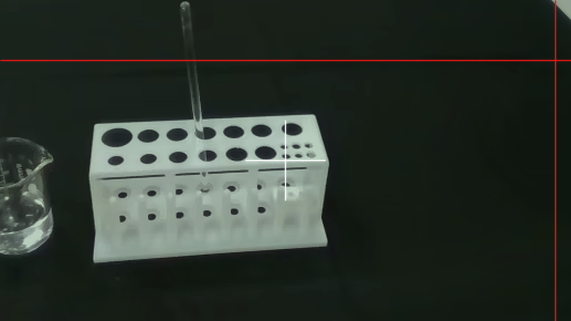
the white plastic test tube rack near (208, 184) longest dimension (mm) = 225
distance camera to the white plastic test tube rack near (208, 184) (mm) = 651
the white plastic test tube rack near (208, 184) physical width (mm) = 131
